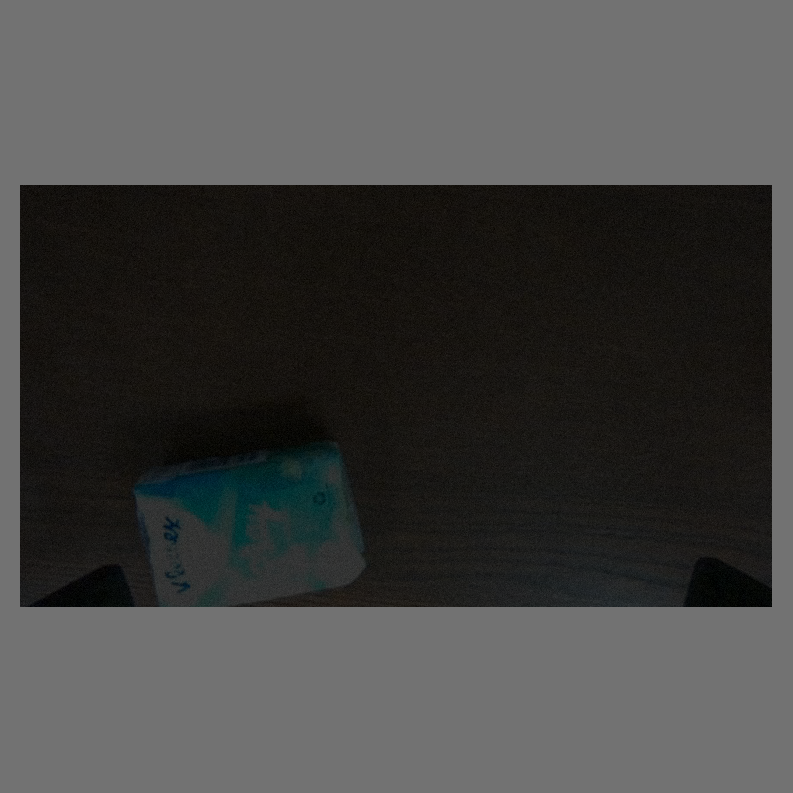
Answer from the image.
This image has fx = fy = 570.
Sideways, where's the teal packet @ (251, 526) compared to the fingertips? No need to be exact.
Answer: Around 6 cm to the left.
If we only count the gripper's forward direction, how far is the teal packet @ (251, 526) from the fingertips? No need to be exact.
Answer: 9 cm forward.
